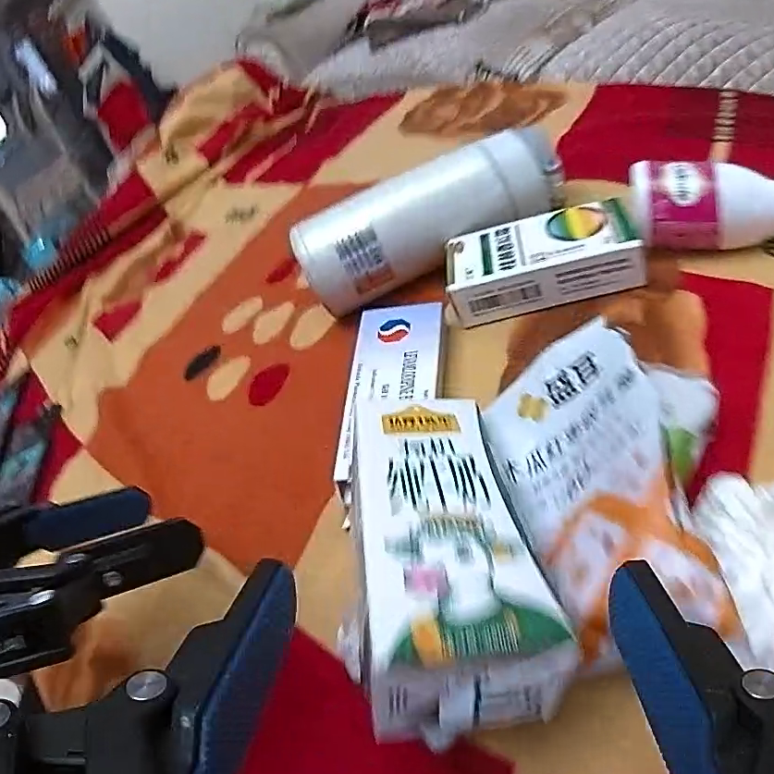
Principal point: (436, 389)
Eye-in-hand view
Where would the small white bottle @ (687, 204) be in the camera's coordinate system (x right, y down, z forward)? Give x, y, z in cm.
=> (12.4, -11.3, 25.7)
